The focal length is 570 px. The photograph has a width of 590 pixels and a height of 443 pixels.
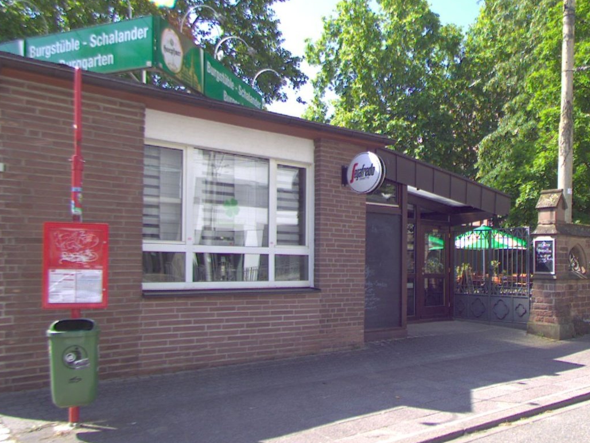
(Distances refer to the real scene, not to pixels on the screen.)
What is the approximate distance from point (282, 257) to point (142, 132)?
148 inches

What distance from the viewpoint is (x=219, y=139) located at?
26.8ft

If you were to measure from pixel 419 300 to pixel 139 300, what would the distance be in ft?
22.1

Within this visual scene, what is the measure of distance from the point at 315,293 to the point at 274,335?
92 centimetres

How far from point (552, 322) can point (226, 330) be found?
21.6 ft

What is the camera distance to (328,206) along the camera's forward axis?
890 cm

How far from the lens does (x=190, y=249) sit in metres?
7.90

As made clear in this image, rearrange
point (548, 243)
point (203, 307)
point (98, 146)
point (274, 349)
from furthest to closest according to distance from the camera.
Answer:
1. point (548, 243)
2. point (274, 349)
3. point (203, 307)
4. point (98, 146)

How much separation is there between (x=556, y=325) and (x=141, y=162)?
808cm

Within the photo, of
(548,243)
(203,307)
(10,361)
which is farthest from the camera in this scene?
(548,243)

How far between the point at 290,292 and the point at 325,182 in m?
1.74

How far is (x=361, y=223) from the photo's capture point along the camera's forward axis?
9310mm

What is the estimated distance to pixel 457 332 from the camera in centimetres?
1046

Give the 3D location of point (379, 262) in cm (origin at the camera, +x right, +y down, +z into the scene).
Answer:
(151, 71, 996)

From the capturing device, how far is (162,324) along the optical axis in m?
7.33

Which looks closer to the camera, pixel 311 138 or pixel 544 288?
pixel 311 138

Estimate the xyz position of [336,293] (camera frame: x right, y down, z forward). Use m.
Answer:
(0.67, 1.09, 8.95)

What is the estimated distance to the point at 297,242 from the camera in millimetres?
8988

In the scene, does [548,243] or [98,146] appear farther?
[548,243]

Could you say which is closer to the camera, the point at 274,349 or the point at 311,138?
the point at 274,349

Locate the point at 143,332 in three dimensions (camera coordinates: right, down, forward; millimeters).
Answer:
(-1843, 1322, 7211)

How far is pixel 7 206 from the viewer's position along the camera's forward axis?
649cm

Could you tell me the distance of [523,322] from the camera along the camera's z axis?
1192cm
